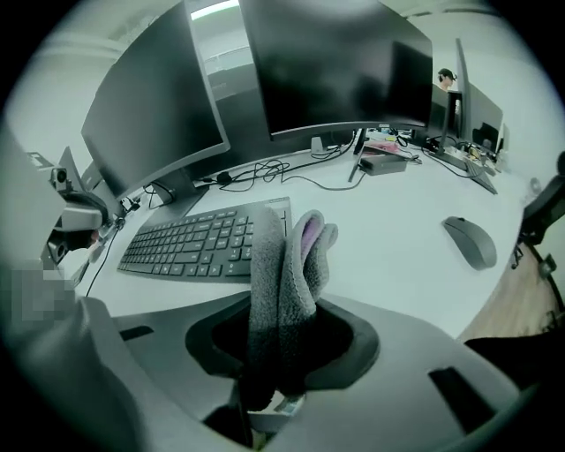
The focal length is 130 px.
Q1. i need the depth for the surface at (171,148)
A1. The surface at (171,148) sits about 0.204 m away.

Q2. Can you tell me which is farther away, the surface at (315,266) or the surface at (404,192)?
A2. The surface at (404,192), by depth.

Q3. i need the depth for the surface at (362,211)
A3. About 0.194 m from the camera.

